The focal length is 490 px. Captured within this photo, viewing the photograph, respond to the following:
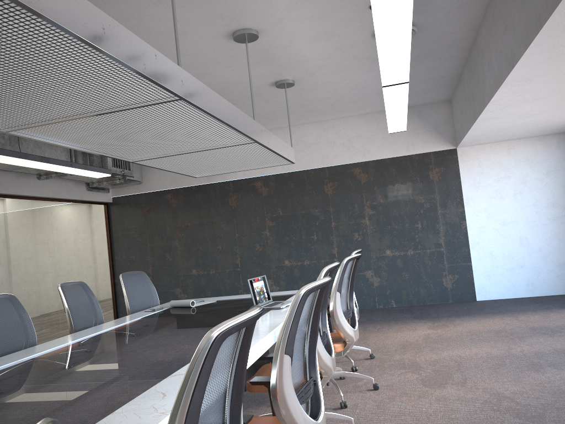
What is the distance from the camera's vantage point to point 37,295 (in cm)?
759

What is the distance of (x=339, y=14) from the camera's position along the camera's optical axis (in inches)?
178

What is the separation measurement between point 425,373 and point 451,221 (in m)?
4.21

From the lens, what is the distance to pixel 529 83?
4547 millimetres

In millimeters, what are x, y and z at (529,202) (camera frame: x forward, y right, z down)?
(7869, 3980, -155)

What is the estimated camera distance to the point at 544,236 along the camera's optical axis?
7.81 meters

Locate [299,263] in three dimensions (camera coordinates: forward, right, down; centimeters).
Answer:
(874, 30, 92)

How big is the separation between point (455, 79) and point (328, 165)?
2.58m

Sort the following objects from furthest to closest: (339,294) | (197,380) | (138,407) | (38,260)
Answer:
(38,260) → (339,294) → (138,407) → (197,380)

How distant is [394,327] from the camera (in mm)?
6650

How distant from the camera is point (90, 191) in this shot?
9003mm

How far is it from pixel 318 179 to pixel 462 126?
2585mm

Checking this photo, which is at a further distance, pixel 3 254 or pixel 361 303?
pixel 361 303

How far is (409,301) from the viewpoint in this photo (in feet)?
27.1

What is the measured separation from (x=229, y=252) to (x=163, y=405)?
7125 millimetres

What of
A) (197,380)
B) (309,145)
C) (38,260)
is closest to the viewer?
(197,380)

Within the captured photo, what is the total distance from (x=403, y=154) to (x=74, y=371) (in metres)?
6.76

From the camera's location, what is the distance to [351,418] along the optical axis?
10.9 feet

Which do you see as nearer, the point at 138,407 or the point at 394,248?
the point at 138,407

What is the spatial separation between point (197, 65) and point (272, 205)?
3869 mm

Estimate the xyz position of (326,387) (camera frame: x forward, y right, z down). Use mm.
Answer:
(4348, 395, 1562)

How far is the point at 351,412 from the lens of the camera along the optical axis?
12.1 ft

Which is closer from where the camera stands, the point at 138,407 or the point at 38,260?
the point at 138,407
